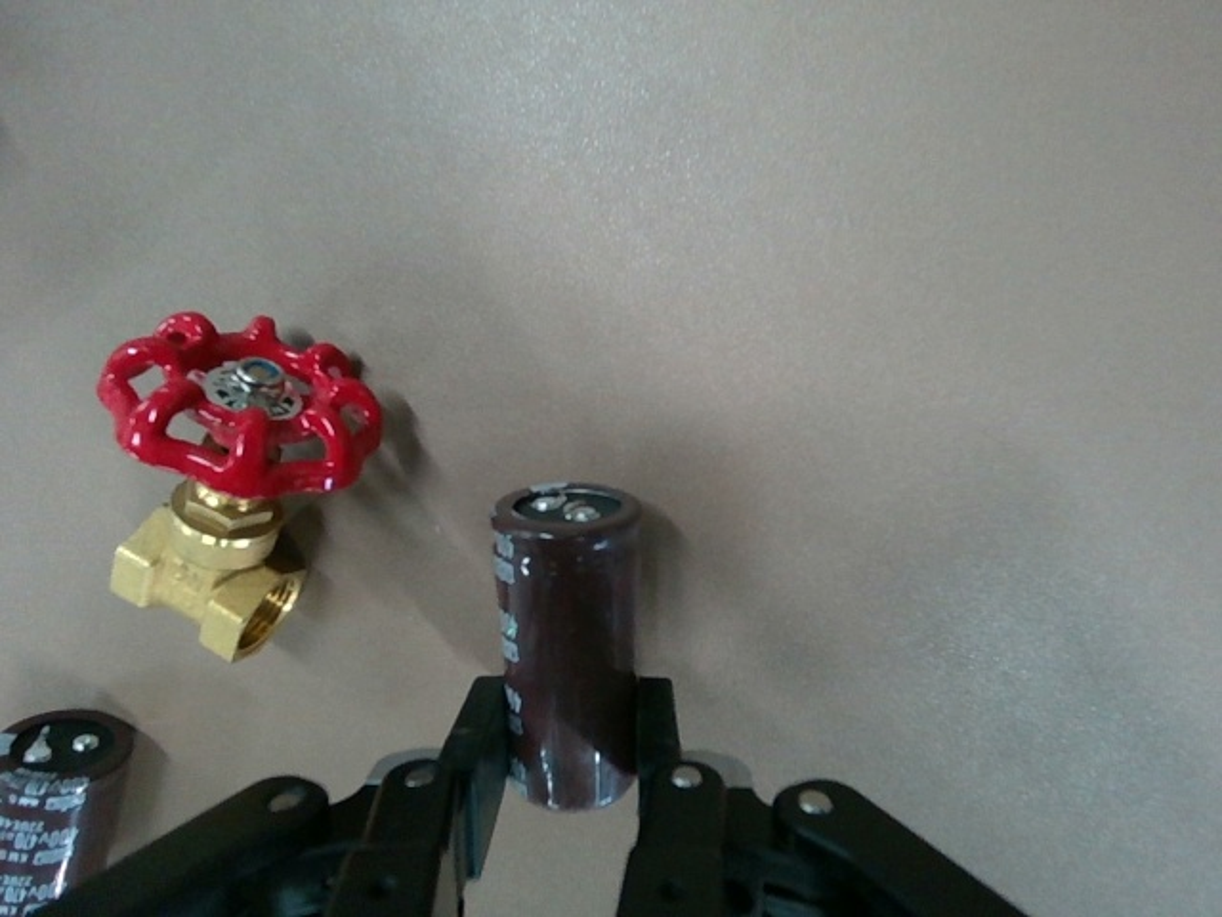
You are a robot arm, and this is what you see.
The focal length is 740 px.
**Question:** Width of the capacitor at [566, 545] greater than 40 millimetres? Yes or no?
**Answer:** No

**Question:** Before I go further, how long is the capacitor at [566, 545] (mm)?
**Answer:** Around 66 millimetres

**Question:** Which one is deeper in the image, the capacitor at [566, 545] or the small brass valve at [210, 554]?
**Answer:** The small brass valve

